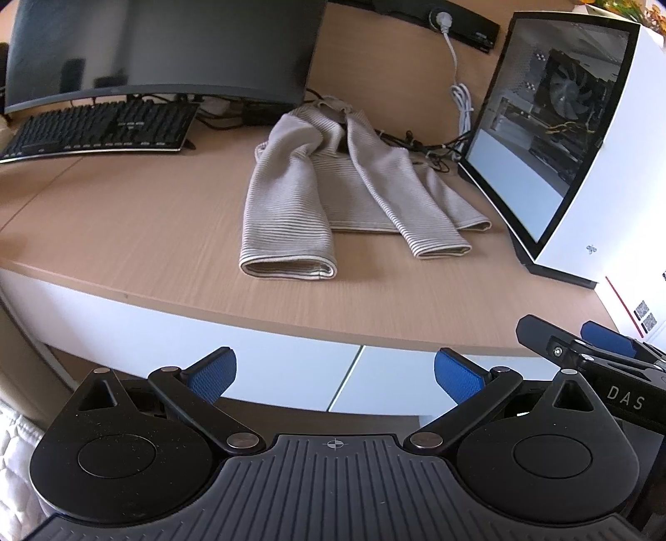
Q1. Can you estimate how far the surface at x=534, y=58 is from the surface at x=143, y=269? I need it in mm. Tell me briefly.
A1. That's roughly 642 mm.

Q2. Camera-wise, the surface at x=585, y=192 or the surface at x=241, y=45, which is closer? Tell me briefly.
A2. That's the surface at x=585, y=192.

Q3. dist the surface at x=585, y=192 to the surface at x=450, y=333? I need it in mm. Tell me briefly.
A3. ~252 mm

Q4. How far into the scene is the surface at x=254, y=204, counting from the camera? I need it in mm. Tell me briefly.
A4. Approximately 314 mm.

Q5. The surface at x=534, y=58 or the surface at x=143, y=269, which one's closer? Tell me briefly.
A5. Should be the surface at x=143, y=269.

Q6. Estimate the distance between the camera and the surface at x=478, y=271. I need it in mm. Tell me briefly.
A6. Somewhere near 369 mm.

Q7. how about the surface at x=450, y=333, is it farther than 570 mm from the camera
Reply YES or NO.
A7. NO.

